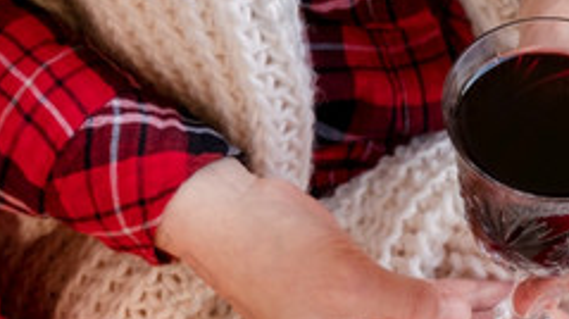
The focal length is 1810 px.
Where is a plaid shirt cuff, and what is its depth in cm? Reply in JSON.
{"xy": [127, 172], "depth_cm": 80.7}
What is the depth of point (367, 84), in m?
0.902
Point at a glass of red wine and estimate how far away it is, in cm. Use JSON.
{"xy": [544, 194], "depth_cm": 69.6}
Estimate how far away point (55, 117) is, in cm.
81.5
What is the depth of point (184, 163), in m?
0.815
